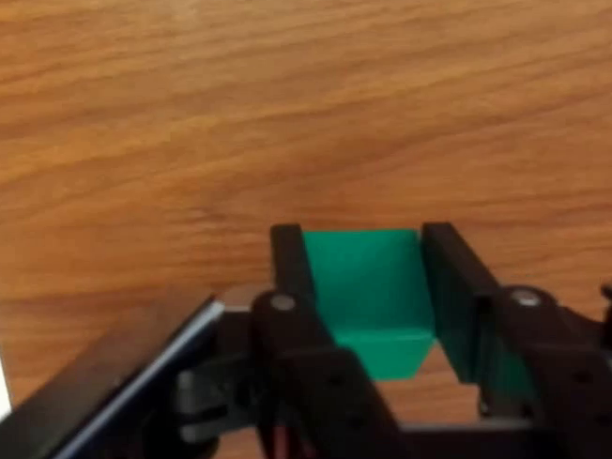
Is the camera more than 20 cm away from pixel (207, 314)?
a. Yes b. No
b.
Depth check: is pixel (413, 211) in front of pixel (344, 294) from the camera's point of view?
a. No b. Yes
a.
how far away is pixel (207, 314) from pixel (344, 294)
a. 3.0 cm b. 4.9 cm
b.
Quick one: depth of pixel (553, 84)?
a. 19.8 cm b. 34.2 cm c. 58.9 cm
a.
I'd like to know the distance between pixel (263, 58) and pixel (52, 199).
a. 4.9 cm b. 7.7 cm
b.
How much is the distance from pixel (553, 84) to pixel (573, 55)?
0.9 cm
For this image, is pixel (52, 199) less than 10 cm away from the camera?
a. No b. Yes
a.
